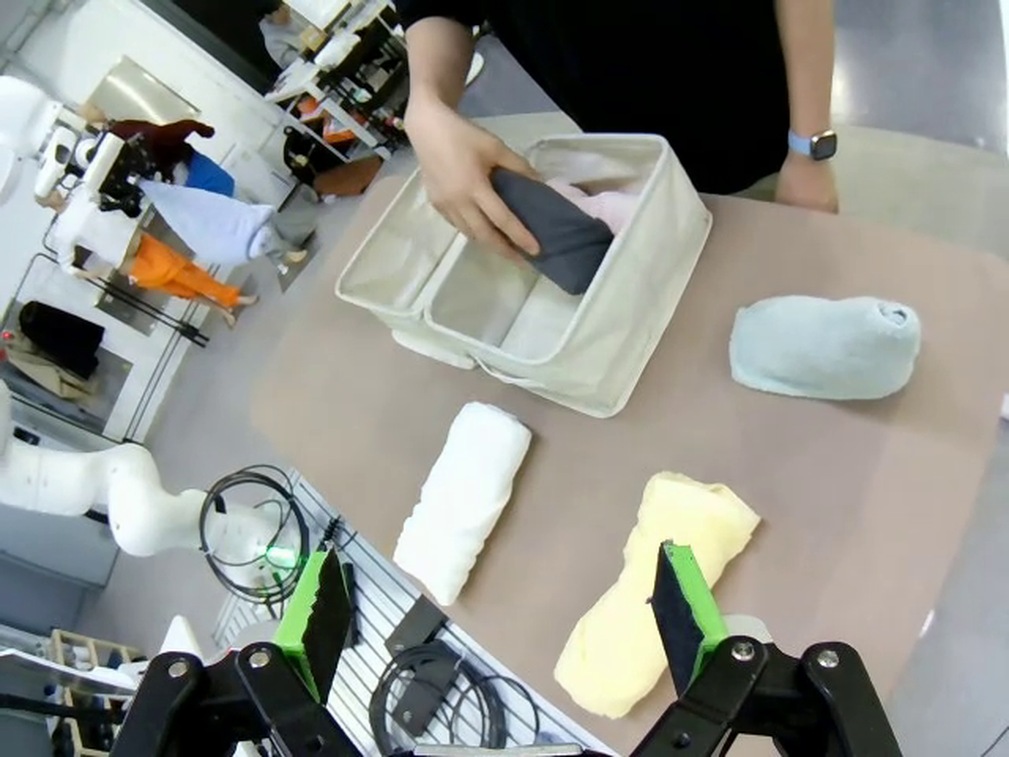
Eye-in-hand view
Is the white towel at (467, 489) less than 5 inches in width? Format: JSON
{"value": true}

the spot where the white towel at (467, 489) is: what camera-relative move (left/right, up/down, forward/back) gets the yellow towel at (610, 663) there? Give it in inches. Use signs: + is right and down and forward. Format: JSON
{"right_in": -5.1, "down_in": -4.9, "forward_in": 6.6}

